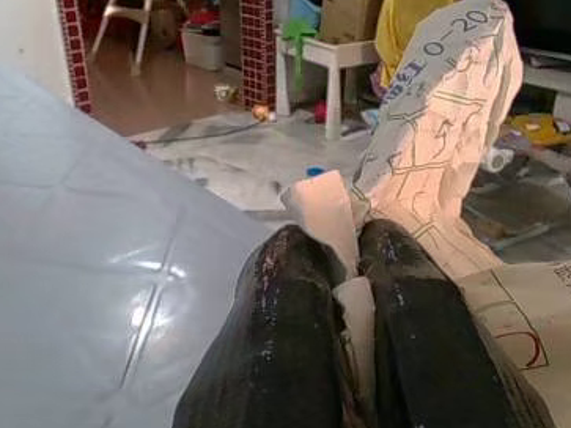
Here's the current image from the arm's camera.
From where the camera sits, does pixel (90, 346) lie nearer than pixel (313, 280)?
Nope.
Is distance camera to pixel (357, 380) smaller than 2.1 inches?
Nope.
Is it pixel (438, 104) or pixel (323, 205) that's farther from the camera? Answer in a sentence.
Comparing how far pixel (438, 104) and pixel (323, 205) are from the camera, the farther is pixel (438, 104).
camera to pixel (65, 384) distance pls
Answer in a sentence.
Relative to the camera, pixel (65, 384) sits at a depth of 12.7 inches.
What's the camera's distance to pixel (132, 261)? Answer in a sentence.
From where the picture was taken, pixel (132, 261) is about 16.9 inches away.
